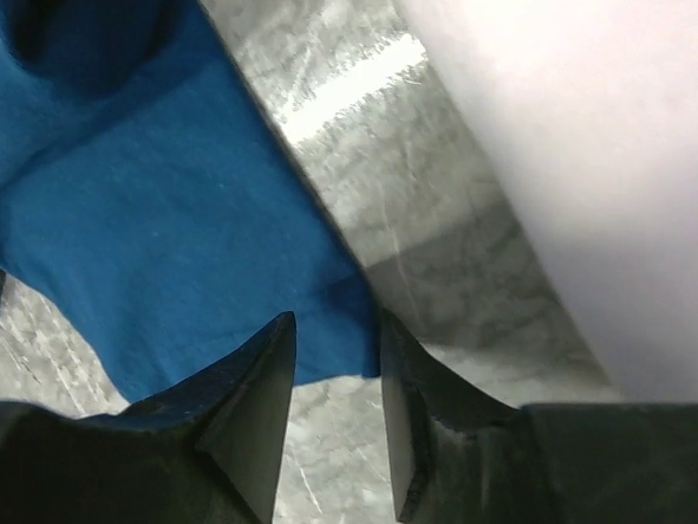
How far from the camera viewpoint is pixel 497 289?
127 mm

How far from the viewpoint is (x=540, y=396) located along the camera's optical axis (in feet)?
0.447

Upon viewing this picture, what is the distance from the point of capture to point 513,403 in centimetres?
14.2

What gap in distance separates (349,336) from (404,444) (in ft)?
0.252

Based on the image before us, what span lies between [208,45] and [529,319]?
0.117m

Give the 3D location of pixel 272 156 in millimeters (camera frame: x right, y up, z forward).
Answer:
(-23, 31, 139)

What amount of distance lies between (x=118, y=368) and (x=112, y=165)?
11.4 centimetres

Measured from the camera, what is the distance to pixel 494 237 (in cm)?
12.0

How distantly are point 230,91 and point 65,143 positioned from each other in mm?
74

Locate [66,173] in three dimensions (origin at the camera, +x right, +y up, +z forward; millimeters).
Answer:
(-109, 34, 178)

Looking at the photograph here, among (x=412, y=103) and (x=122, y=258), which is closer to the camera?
(x=412, y=103)

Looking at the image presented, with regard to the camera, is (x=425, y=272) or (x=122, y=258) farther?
(x=122, y=258)

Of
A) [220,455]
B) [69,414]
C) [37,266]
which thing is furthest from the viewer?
[69,414]

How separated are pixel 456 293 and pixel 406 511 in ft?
0.217

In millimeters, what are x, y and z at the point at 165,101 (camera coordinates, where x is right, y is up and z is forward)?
(-56, 49, 143)

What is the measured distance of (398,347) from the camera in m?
0.112

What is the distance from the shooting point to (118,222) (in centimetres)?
18.2

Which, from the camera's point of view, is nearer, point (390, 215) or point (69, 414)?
point (390, 215)

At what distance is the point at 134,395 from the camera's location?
238 mm

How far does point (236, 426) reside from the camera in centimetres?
8.0

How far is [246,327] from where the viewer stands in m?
0.179

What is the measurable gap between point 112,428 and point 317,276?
113 mm

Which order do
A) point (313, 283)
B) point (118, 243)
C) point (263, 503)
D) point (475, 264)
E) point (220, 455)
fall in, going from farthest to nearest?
point (118, 243), point (313, 283), point (475, 264), point (263, 503), point (220, 455)
